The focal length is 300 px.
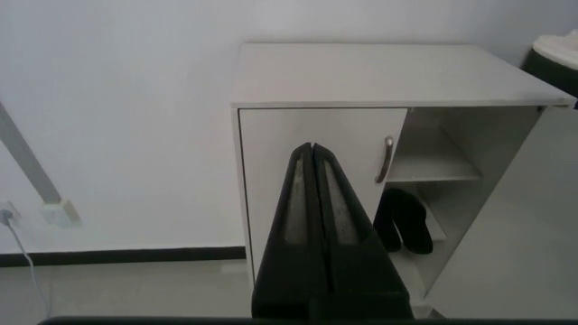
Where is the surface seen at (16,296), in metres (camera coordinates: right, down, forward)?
(-0.855, 0.411, 0.923)

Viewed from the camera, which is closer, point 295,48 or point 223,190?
point 295,48

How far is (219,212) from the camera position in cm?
89.2

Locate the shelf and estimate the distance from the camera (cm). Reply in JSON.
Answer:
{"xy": [433, 167], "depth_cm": 60.6}

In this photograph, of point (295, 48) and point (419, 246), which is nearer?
point (295, 48)

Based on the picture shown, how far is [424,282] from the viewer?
83.9 centimetres

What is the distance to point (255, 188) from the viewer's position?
1.511 ft

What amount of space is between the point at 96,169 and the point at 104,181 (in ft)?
0.134

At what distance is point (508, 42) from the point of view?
2.086ft

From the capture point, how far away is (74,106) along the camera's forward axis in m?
0.646

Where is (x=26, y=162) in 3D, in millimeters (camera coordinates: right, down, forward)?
(-640, -7, 715)

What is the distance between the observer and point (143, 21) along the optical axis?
1.812ft

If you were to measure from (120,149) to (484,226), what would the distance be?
2.749 ft

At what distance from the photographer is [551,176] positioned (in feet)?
1.570

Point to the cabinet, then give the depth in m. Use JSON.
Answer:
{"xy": [379, 77], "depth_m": 0.456}

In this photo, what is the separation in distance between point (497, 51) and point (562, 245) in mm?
412

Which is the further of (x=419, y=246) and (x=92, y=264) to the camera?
(x=92, y=264)

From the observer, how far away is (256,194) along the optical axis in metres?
0.470

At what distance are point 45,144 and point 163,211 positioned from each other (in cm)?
33.1
